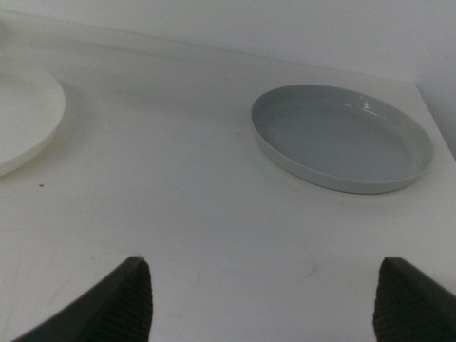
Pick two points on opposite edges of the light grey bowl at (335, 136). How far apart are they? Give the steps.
True span: about 17.9 cm
Opposite edges: (251, 117), (429, 162)
Span in pixels = sqrt((429 - 251)^2 + (162 - 117)^2) = 184 px
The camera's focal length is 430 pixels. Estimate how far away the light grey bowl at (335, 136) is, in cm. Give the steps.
Depth = focal length * true span / span in pixels = 430 * 17.9 / 184 = 41.8 cm
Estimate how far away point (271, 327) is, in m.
0.256
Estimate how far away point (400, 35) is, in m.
0.578
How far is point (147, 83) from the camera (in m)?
0.497
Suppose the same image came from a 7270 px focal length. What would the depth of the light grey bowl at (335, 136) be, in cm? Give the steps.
Depth = focal length * true span / span in pixels = 7270 * 17.9 / 184 = 707.2 cm
